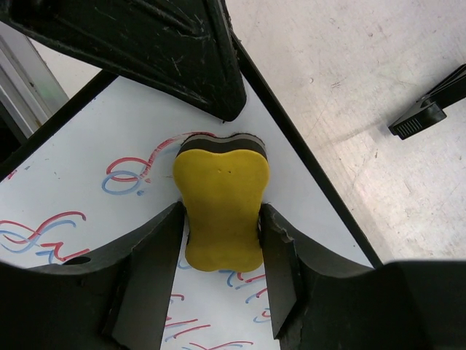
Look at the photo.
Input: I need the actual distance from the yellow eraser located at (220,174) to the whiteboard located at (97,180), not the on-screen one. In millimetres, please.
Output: 65 millimetres
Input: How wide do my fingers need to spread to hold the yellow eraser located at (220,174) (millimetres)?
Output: 36 millimetres
